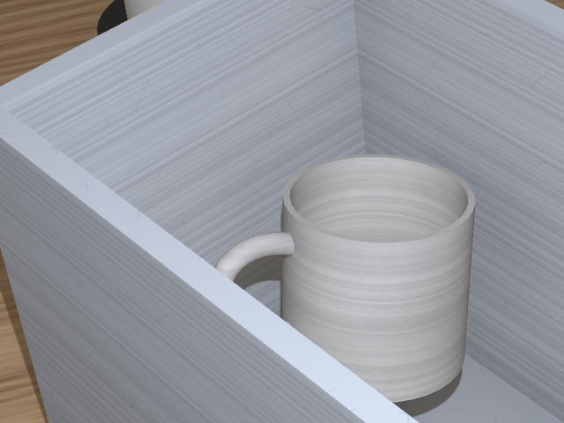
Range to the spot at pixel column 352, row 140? 760 mm
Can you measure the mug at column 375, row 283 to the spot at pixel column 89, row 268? 126 mm
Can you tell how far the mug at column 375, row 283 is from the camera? 652 mm
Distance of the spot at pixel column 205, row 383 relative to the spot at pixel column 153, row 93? 155 mm
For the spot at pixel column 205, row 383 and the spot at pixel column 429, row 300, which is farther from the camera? The spot at pixel column 429, row 300
